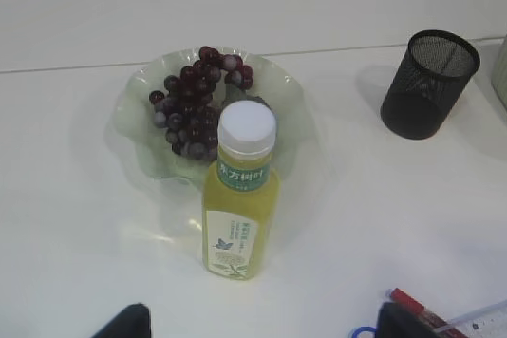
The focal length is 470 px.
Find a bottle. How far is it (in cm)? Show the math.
Pixel: (240, 184)
Edges: (205, 180), (277, 198)
Apparent size = √((277 − 205)² + (198 − 180)²) = 74 px
Actual size ≈ 5.9 cm
Distance = focal length × actual size ÷ apparent size = 470 × 5.9 ÷ 74 = 37.5 cm
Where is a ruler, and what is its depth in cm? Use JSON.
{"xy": [487, 325], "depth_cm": 46.2}
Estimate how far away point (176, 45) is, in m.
0.65
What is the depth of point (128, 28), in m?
0.66
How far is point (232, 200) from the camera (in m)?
0.36
